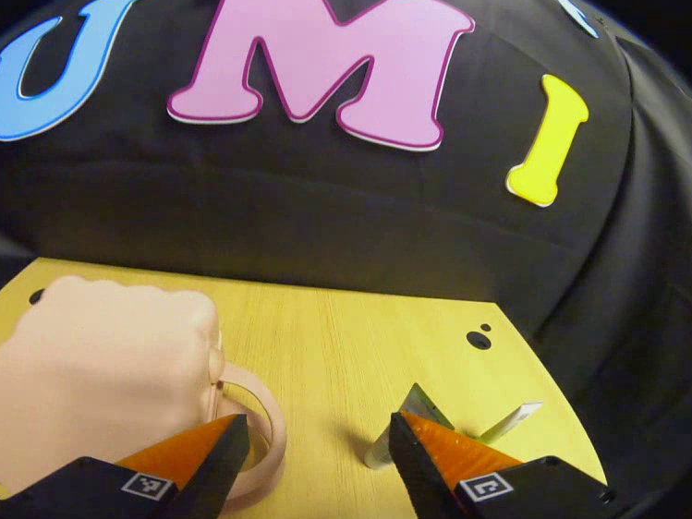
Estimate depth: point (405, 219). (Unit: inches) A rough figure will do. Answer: That's 18 inches.
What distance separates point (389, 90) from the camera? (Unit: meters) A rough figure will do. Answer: Roughly 0.31 meters from the viewpoint.
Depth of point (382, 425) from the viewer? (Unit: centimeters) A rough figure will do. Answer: Approximately 32 centimeters.
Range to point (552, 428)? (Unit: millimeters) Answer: Roughly 339 millimeters.
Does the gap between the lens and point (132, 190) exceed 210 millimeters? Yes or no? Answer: yes
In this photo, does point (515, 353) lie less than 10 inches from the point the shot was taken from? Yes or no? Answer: no
